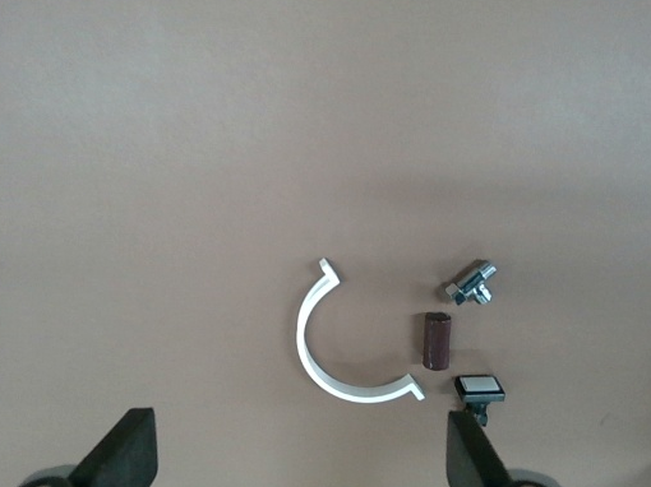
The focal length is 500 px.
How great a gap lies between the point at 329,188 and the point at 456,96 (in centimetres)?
16.3

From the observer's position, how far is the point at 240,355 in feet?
1.870

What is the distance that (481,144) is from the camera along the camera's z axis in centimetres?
52.9

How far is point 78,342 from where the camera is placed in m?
0.560

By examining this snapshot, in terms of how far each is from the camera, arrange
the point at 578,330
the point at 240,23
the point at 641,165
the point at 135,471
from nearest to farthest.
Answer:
the point at 135,471 < the point at 240,23 < the point at 641,165 < the point at 578,330

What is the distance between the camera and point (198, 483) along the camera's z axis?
1.984ft

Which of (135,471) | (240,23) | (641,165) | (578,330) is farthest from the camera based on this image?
(578,330)

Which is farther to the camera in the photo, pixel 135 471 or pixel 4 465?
pixel 4 465

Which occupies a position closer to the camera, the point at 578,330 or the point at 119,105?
the point at 119,105

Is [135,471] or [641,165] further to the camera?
[641,165]

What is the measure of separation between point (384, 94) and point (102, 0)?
0.958 ft

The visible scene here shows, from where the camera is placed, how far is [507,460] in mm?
615

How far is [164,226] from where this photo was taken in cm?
53.5

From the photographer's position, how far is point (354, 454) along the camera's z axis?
0.604 meters

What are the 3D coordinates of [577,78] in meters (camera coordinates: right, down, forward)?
(0.266, -0.174, 0.517)

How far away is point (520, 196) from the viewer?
543 millimetres

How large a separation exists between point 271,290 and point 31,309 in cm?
26.7

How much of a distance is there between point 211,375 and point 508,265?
36.5 centimetres

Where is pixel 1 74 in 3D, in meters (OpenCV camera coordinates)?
(-0.322, -0.168, 0.495)

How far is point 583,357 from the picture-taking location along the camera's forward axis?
1.930ft

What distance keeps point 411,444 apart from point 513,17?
1.633ft

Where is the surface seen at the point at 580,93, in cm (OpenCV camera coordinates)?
(27.0, -15.9, 52.1)

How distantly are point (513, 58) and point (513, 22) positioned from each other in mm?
35
